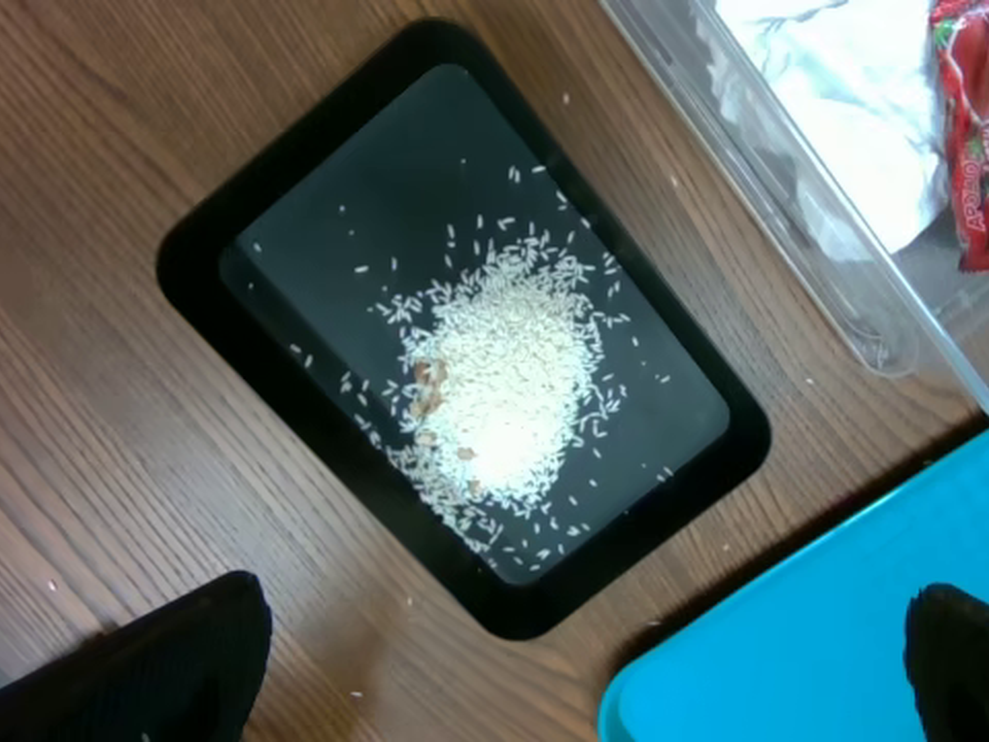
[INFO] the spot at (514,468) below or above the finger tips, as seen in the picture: above
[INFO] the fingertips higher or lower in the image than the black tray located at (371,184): lower
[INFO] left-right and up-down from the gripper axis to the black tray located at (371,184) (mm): left by 114 and up by 9
